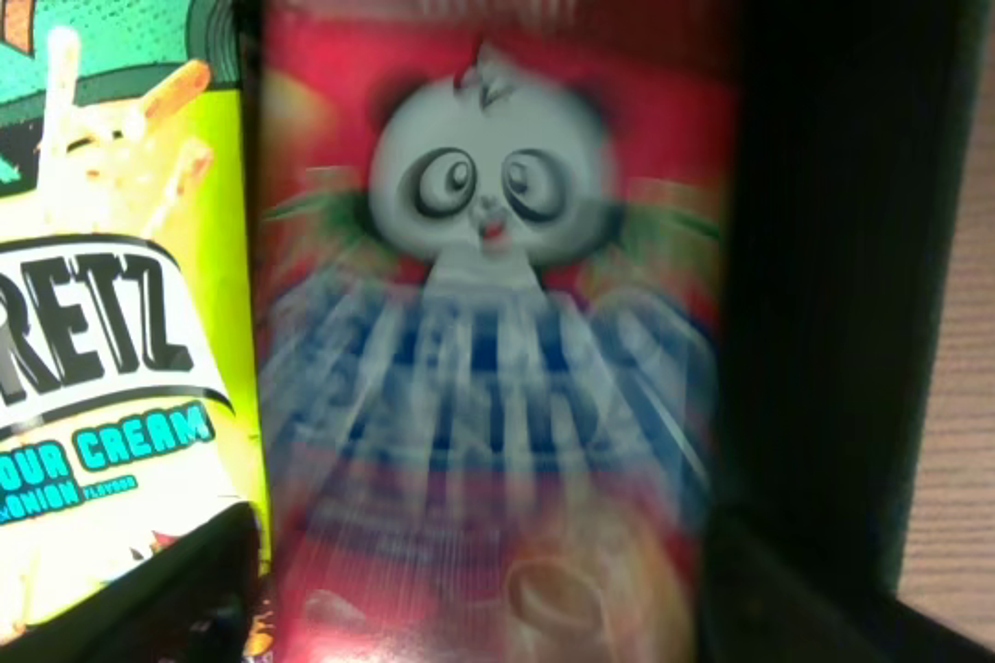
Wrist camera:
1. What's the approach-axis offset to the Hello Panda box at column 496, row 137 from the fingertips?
1.6 cm
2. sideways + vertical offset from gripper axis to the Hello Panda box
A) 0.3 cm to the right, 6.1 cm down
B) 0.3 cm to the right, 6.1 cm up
B
